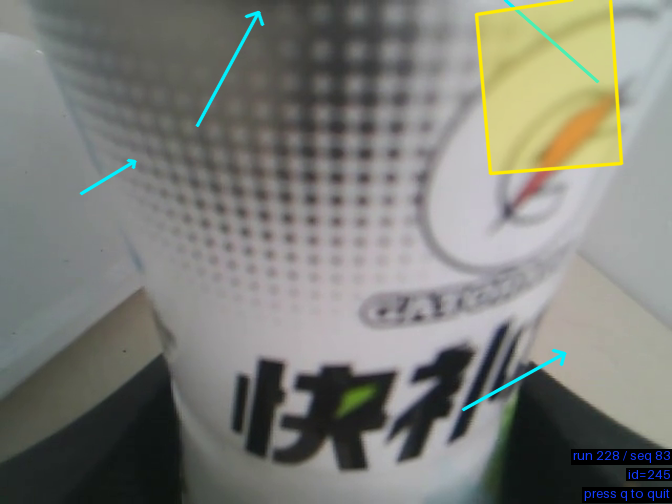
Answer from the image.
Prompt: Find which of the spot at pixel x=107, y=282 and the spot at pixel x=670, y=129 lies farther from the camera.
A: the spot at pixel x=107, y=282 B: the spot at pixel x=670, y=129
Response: B

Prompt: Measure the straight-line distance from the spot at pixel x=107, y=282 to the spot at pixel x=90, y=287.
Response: 0.6 cm

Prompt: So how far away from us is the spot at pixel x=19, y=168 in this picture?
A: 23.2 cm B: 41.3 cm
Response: A

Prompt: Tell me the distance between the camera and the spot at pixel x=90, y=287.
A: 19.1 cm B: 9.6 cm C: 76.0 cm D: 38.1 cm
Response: A

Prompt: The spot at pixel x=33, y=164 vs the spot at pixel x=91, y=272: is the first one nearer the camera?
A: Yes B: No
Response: B

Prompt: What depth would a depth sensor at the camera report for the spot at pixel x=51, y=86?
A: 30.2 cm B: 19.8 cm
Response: A

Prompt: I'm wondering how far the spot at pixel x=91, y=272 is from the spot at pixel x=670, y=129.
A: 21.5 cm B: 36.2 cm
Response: B

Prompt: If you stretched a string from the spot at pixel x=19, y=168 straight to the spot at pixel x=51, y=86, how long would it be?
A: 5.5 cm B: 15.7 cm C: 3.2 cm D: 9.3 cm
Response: D

